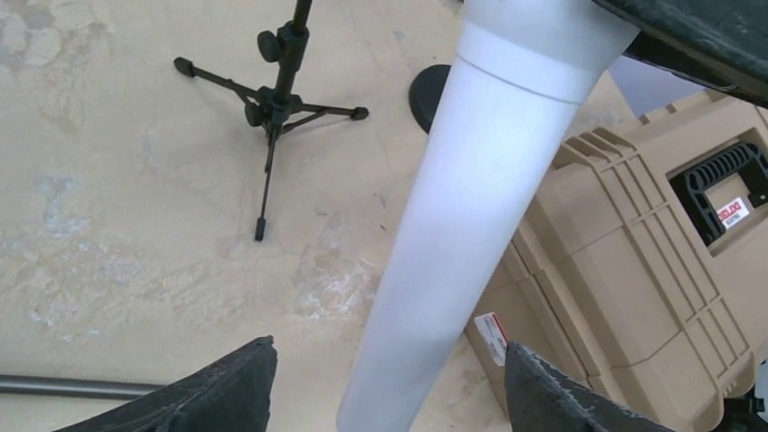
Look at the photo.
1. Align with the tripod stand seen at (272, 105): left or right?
left
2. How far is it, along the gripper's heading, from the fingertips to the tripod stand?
32.0 centimeters
